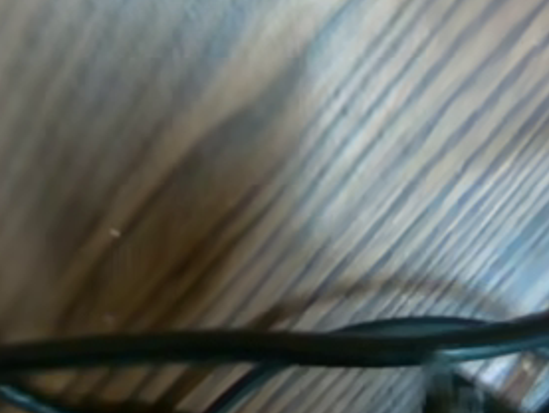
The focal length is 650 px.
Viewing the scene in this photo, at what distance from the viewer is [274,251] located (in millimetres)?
142

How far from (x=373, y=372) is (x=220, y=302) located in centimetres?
3.7

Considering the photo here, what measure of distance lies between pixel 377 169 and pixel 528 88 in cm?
3.5

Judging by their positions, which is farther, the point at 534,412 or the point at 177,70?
the point at 534,412

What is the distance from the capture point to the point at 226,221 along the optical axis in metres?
0.140

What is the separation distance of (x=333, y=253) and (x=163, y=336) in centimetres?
4.1

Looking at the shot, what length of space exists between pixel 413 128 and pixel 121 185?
0.063m

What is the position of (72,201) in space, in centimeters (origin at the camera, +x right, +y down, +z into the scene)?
(-4.4, -0.1, 13.6)

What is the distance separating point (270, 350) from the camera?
144mm

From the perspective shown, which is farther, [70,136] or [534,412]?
[534,412]

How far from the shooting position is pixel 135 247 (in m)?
0.139

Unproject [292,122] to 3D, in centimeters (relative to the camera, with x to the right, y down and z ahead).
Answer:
(0.3, -1.8, 13.7)

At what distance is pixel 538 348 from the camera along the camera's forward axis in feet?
0.491

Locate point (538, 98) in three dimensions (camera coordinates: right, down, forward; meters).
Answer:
(0.054, -0.023, 0.142)

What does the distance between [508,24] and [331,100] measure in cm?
3.9

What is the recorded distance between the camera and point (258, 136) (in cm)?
13.7

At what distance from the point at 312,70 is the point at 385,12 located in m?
0.019

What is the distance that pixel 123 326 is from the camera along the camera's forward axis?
0.142 metres

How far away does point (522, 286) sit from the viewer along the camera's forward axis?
5.87 inches

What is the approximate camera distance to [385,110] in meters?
0.139
